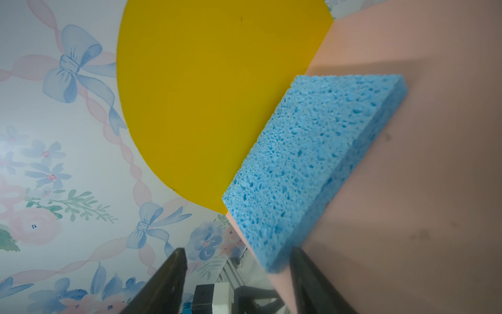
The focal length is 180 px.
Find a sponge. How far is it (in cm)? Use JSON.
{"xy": [330, 117], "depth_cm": 10.7}
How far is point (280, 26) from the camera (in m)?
0.142
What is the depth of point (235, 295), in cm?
28.6
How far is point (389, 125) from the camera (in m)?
0.092
